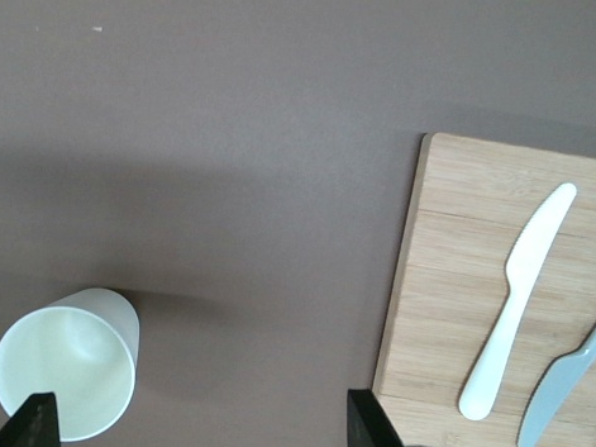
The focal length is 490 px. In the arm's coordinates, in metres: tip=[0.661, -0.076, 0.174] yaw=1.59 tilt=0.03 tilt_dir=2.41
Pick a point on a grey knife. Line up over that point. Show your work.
Grey knife: at (577, 372)
Where the gripper would land: (211, 281)
Error right in the image ≈ 0.255 m
Error up in the image ≈ -0.066 m
Image right, in the arm's axes = (cos(yaw), sin(yaw)) = (cos(1.59), sin(1.59)) = (-0.019, 1.000)
Image up, in the arm's axes = (-sin(yaw), cos(yaw)) = (-1.000, -0.019)
Move = error right × image right + error up × image up = 0.255 × (-0.019, 1.000) + (-0.066) × (-1.000, -0.019) = (0.061, 0.256) m
Goal = tip + move = (0.661, -0.076) + (0.061, 0.256) = (0.722, 0.180) m
Distance to move = √(0.061² + 0.256²) = 0.263 m
Lined up to begin with (within 0.02 m)? 0.263 ≥ 0.02, so no
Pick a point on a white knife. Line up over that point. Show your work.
White knife: at (516, 300)
Where the gripper would land: (211, 281)
Error right in the image ≈ 0.209 m
Error up in the image ≈ -0.013 m
Image right, in the arm's axes = (cos(yaw), sin(yaw)) = (cos(1.59), sin(1.59)) = (-0.019, 1.000)
Image up, in the arm's axes = (-sin(yaw), cos(yaw)) = (-1.000, -0.019)
Move = error right × image right + error up × image up = 0.209 × (-0.019, 1.000) + (-0.013) × (-1.000, -0.019) = (0.009, 0.209) m
Goal = tip + move = (0.661, -0.076) + (0.009, 0.209) = (0.670, 0.133) m
Distance to move = √(0.009² + 0.209²) = 0.209 m
Lined up to begin with (within 0.02 m)? 0.209 ≥ 0.02, so no
